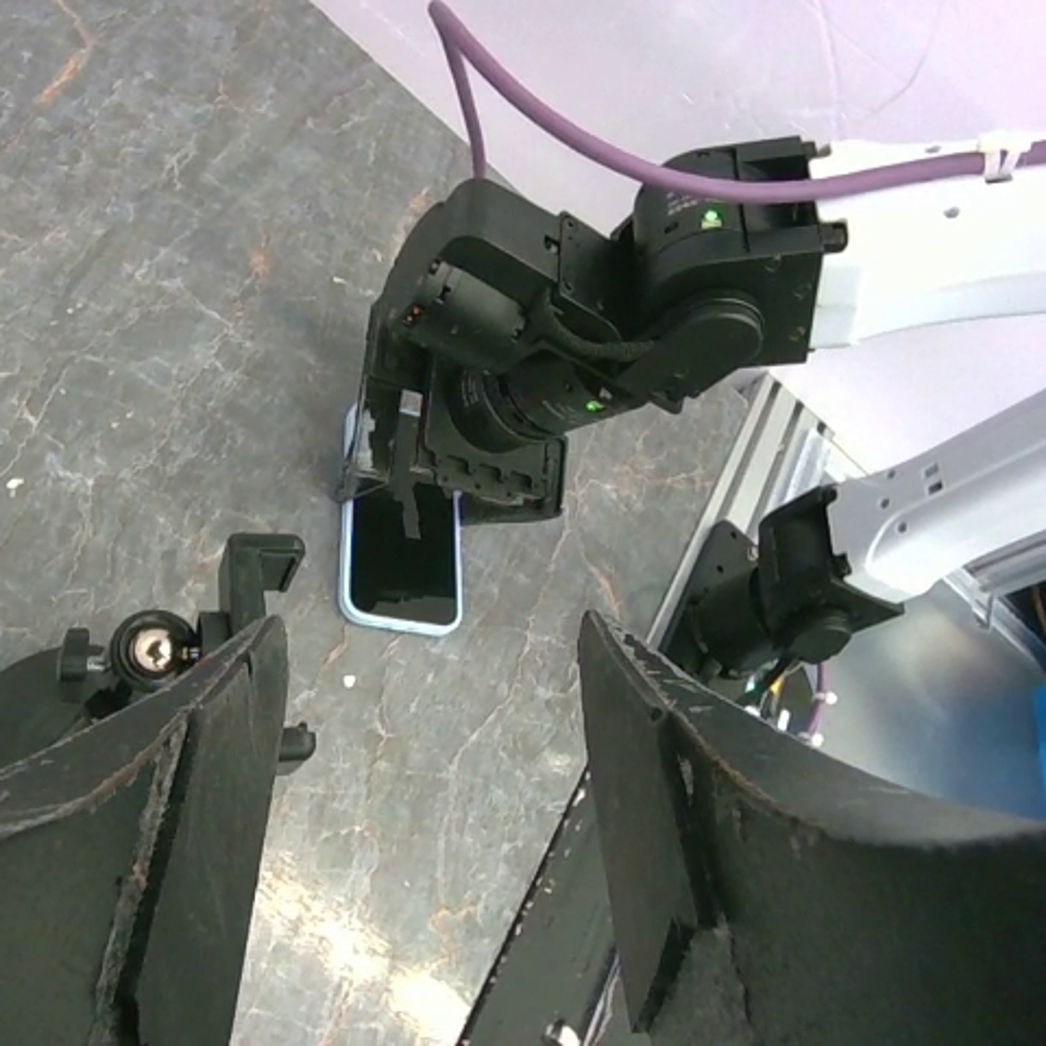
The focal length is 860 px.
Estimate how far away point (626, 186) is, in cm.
73.2
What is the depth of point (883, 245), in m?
0.292
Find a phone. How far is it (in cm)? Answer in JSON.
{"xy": [397, 582], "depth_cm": 50.2}
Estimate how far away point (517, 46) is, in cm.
70.4
